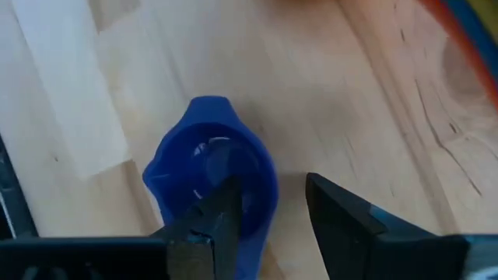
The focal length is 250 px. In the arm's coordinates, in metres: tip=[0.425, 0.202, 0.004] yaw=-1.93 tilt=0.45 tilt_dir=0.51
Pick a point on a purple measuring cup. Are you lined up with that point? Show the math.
Purple measuring cup: pixel (214, 168)
Going straight down, the gripper lands at: (277, 183)
Offset right in the image ≈ -0.030 m
Offset up in the image ≈ 0.005 m
Image right, in the arm's axes = (cos(yaw), sin(yaw)) = (cos(-1.93), sin(-1.93)) = (-0.352, -0.936)
Image up, in the arm's axes = (-sin(yaw), cos(yaw)) = (0.936, -0.352)
Move = offset right × image right + offset up × image up = -0.030 × (-0.352, -0.936) + 0.005 × (0.936, -0.352) = (0.015, 0.026) m
Goal = tip + move = (0.425, 0.202) + (0.015, 0.026) = (0.440, 0.228) m
Length of the move = √(0.015² + 0.026²) = 0.030 m
Lined up (within 0.02 m)? 0.030 ≥ 0.02, so no
